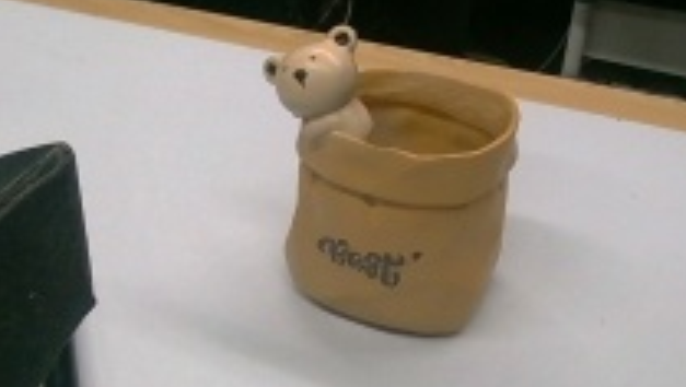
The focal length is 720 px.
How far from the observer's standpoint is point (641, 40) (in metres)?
1.584

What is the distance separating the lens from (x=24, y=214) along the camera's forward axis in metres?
0.073

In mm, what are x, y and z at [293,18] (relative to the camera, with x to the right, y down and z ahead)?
(-121, -440, 1766)

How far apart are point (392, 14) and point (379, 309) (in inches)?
68.27

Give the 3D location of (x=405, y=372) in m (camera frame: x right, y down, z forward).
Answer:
(0.022, 0.062, 0.251)

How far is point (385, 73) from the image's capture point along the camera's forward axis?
0.279 meters

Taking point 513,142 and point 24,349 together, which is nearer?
point 24,349

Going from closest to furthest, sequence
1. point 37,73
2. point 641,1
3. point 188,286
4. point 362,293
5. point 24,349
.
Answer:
1. point 24,349
2. point 362,293
3. point 188,286
4. point 37,73
5. point 641,1

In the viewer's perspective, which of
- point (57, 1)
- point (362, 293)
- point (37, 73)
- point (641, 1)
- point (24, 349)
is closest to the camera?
point (24, 349)

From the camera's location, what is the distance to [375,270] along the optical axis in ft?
0.812

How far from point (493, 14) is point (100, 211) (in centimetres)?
157.9

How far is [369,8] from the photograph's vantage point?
199.6 centimetres

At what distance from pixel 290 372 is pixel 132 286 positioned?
0.080m

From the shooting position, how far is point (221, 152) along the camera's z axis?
1.257 ft

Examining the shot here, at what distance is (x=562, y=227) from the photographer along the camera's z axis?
1.055 feet

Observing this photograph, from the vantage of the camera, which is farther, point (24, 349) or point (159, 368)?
point (159, 368)

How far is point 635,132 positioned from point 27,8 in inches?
18.61

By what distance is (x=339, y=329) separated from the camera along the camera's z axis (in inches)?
10.57

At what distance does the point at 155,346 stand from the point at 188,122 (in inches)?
7.03

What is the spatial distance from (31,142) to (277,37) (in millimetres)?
244

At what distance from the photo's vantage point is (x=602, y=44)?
1628mm

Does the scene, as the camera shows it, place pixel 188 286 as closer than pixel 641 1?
Yes

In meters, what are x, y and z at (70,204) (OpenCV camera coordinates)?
(-0.031, 0.001, 0.083)
